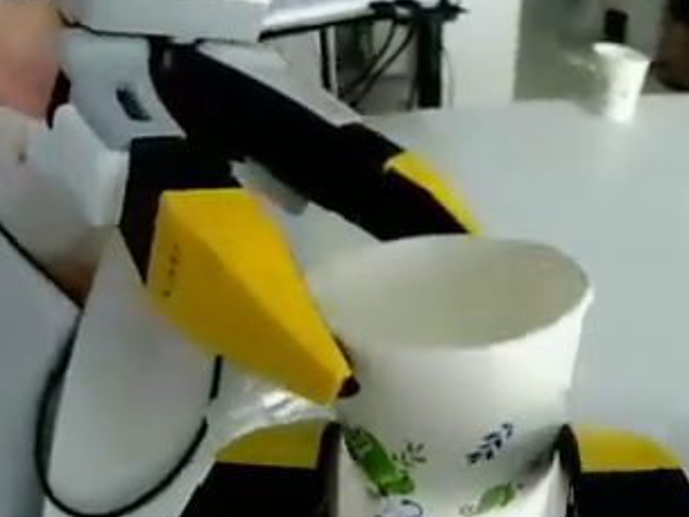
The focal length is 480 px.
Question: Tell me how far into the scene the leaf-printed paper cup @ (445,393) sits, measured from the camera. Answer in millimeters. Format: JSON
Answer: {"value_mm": 83}

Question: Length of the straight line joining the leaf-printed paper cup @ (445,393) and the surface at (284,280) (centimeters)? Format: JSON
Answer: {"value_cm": 3.8}

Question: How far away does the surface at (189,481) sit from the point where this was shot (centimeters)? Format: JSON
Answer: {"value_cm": 20.8}

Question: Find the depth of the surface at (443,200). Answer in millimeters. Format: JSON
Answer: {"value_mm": 152}

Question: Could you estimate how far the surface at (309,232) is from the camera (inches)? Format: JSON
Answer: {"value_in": 14.3}

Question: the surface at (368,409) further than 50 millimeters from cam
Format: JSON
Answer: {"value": true}

